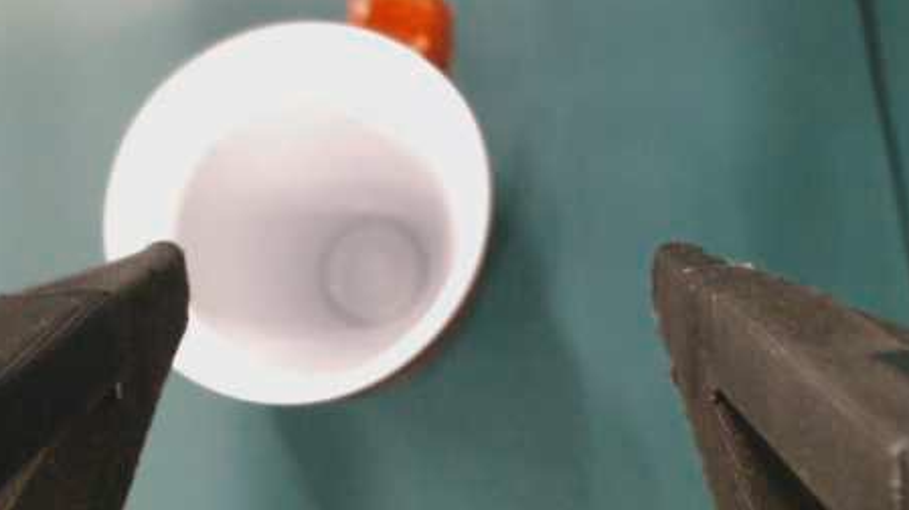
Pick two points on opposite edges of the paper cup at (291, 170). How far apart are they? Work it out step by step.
True size: about 7.8 cm
Endpoints: (236, 34), (379, 382)
Apparent size = sqrt((379 - 236)^2 + (382 - 34)^2) = 376 px
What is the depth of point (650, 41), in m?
0.35
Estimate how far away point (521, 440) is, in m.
0.34
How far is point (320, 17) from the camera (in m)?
0.35
